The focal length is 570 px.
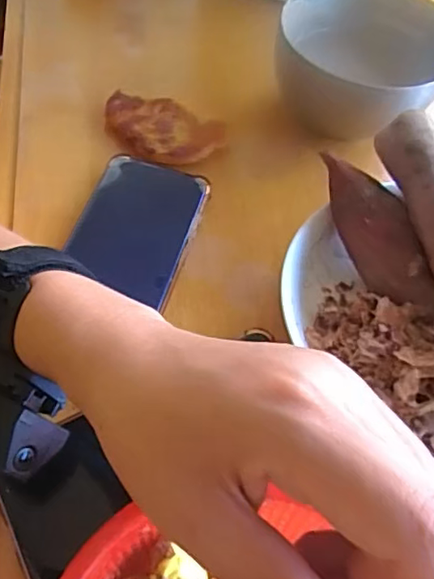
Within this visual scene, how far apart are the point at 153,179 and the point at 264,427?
0.839ft

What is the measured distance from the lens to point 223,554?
0.531 feet

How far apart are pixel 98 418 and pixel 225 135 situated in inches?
10.70

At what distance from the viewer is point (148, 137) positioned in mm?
392

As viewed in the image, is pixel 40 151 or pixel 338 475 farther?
pixel 40 151

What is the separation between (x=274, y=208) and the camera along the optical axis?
0.389 m

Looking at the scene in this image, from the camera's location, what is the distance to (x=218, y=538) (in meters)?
0.162

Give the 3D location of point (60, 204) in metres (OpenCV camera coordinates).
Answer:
(-0.105, -0.057, 0.361)

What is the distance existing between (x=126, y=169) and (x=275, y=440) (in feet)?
0.881

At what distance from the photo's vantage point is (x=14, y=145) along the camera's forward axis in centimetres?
38.6

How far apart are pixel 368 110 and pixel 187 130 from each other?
11.7 cm

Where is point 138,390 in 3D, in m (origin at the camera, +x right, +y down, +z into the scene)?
(-0.026, 0.032, 0.178)

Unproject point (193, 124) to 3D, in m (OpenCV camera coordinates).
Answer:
(-0.020, -0.118, 0.405)

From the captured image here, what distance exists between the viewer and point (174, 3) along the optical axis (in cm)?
50.0

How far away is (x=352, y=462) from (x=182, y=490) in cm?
5.1

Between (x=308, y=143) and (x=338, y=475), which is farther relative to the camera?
(x=308, y=143)

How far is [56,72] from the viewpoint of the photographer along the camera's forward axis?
0.433 m

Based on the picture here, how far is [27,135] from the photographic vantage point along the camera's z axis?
1.280 ft

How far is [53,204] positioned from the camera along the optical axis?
1.178 feet

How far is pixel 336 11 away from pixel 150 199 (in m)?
0.205
